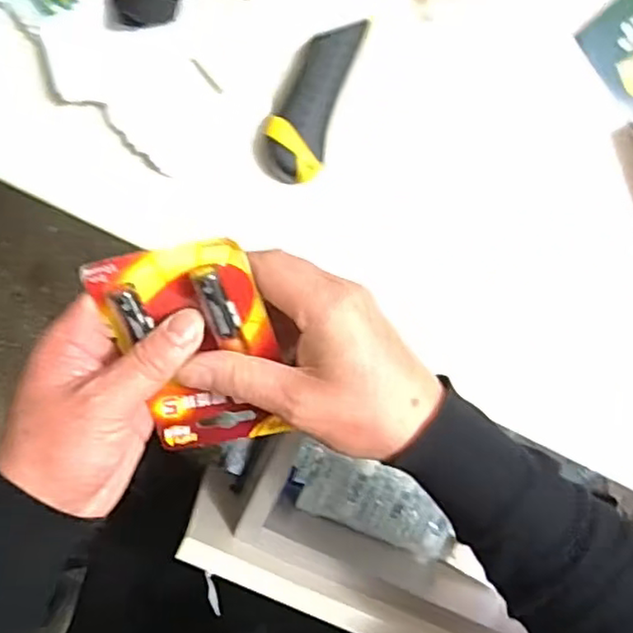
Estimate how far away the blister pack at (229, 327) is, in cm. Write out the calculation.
Edge pixels: (157, 249), (228, 444)
Actual span across the line of sight ≈ 10.7 cm
Apparent span = √((228 − 157)² + (444 − 249)²) = 208 px
Focal length ≈ 650 px
Depth = focal length × actual span / apparent span = 650 × 10.7 / 208 = 33.4 cm
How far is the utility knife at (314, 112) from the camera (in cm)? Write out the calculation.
Edge pixels: (344, 25), (289, 184)
Actual span across the line of sight ≈ 10.3 cm
Apparent span = √((344 − 289)² + (184 − 25)²) = 168 px
Depth = focal length × actual span / apparent span = 650 × 10.3 / 168 = 39.9 cm
